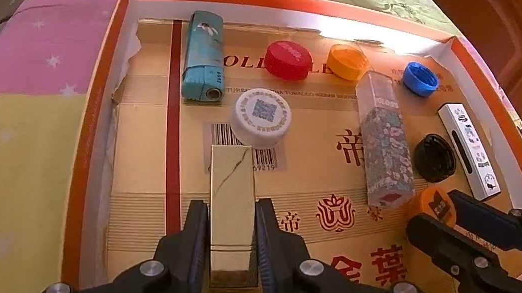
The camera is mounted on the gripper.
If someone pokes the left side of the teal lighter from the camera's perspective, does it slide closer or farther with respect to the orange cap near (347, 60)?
closer
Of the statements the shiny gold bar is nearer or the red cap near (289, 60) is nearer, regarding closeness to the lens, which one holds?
the shiny gold bar is nearer
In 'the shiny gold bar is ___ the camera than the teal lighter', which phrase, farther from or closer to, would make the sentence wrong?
farther from
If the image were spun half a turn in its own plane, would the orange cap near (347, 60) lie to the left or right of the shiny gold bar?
left
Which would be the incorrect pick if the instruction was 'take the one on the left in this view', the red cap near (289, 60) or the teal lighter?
the red cap
